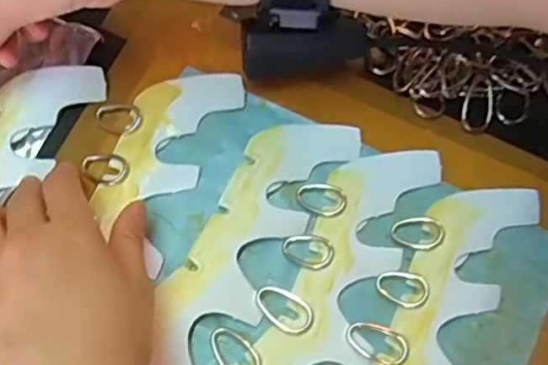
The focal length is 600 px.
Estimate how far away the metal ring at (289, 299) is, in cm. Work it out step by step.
Opposite edges: (255, 294), (311, 326)
Real span ~ 3.5 cm
Apparent span = sqrt((311 - 255)**2 + (326 - 294)**2) = 64 px
Distance = focal length * real span / apparent span = 600 * 3.5 / 64 = 32.8 cm
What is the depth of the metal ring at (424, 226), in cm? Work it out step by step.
Opposite edges: (390, 233), (445, 233)
Real span ~ 3.1 cm
Apparent span = 445 - 390 = 55 px
Distance = focal length * real span / apparent span = 600 * 3.1 / 55 = 33.8 cm
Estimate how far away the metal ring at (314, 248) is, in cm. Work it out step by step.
Opposite edges: (282, 245), (334, 256)
Real span ~ 3.0 cm
Apparent span = sqrt((334 - 282)**2 + (256 - 245)**2) = 53 px
Distance = focal length * real span / apparent span = 600 * 3.0 / 53 = 34.0 cm
